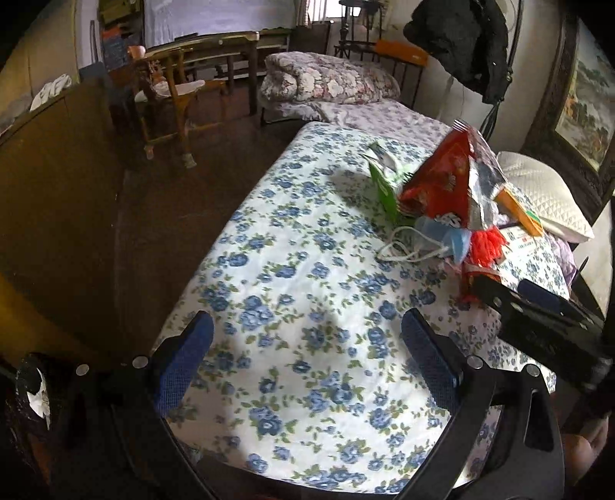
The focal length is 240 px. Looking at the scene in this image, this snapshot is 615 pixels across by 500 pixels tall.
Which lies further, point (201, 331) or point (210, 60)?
point (210, 60)

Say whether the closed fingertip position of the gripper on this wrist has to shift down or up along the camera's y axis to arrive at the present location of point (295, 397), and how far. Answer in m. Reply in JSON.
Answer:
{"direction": "down", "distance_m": 0.062}

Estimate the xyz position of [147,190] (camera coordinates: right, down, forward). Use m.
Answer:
(-0.847, -0.295, 1.015)

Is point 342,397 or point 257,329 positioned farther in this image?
point 257,329

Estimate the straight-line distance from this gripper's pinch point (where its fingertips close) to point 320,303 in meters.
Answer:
0.048

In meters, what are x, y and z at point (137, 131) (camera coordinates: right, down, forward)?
(-1.565, -1.055, 1.558)

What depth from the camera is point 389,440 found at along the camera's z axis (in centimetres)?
11.0

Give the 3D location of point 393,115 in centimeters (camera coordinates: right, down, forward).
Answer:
(48.4, -74.1, 113.1)

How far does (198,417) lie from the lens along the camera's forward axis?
0.112 m

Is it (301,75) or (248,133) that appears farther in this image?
(248,133)

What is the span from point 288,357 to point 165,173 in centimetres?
134.2

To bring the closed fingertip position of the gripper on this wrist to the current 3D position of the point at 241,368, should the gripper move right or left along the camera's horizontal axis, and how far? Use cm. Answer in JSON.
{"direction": "left", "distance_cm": 4.4}

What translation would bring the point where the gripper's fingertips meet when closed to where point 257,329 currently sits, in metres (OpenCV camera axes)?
(-0.036, 0.024, 0.029)

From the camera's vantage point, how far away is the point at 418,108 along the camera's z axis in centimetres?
146.6

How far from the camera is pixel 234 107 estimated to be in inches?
73.64

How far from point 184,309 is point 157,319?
644 mm

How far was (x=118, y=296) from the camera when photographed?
64.1 cm

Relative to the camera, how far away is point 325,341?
0.517 ft

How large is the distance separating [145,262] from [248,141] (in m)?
1.012

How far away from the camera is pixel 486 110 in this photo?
0.969 meters

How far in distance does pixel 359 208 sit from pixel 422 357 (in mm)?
187

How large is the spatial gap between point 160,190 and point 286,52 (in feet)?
3.534

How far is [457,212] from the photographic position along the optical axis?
0.514 ft

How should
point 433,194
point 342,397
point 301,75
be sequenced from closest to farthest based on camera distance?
point 342,397, point 433,194, point 301,75

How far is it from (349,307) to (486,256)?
152 millimetres

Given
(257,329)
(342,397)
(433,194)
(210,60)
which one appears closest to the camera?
(342,397)

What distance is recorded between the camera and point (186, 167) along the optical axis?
1165 mm
